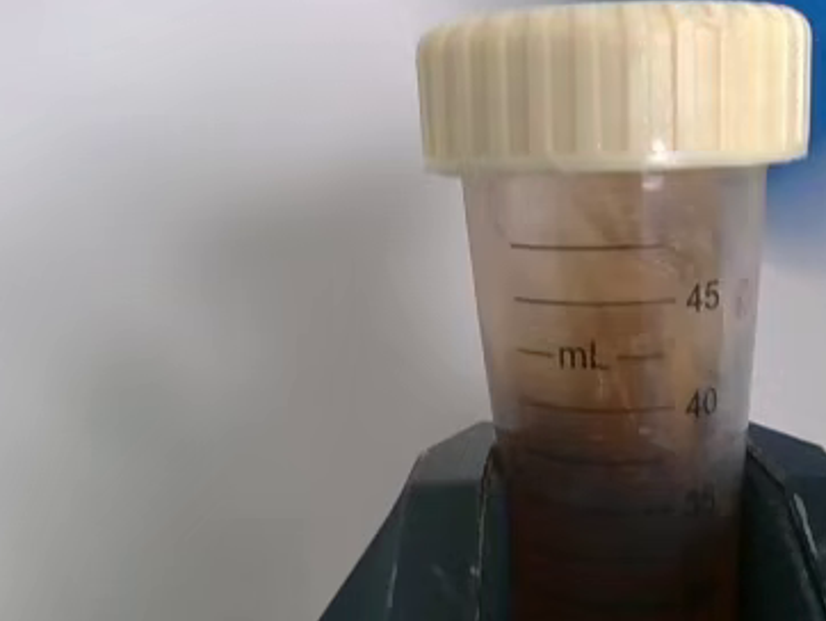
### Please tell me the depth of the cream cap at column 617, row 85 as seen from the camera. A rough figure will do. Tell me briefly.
The cream cap at column 617, row 85 has a depth from the camera of 7 centimetres.

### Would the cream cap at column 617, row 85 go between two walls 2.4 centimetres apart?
Yes.

